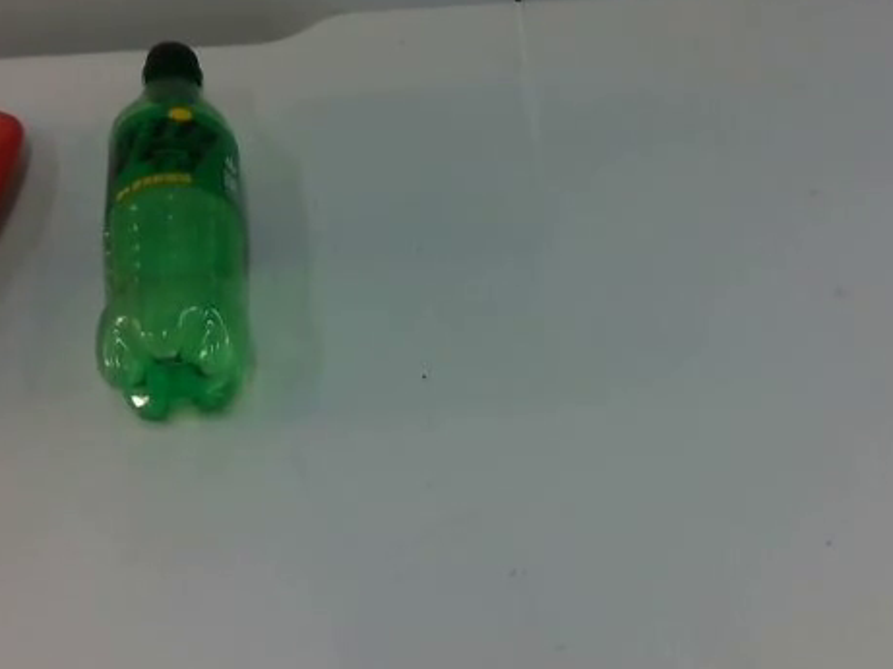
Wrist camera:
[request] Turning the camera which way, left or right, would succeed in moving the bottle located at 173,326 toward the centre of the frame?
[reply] left
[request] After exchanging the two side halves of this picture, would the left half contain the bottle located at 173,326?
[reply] no
